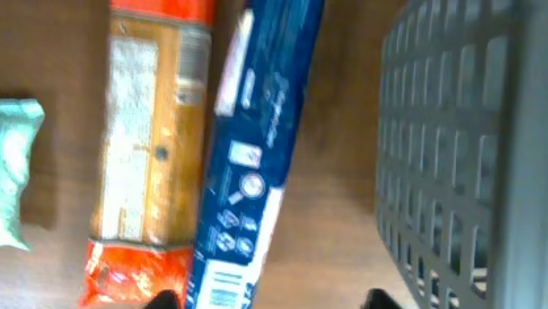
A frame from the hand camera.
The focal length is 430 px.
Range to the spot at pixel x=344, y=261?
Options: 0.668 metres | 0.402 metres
0.402 metres
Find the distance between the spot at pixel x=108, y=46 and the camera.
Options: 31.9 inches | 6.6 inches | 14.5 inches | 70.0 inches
14.5 inches
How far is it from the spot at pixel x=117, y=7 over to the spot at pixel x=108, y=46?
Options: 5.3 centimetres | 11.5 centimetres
5.3 centimetres
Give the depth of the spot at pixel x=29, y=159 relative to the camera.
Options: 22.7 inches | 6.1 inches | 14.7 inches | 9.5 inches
14.7 inches
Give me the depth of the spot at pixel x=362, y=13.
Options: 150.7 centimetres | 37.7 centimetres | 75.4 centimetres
37.7 centimetres
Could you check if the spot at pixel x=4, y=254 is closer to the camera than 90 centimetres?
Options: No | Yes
Yes
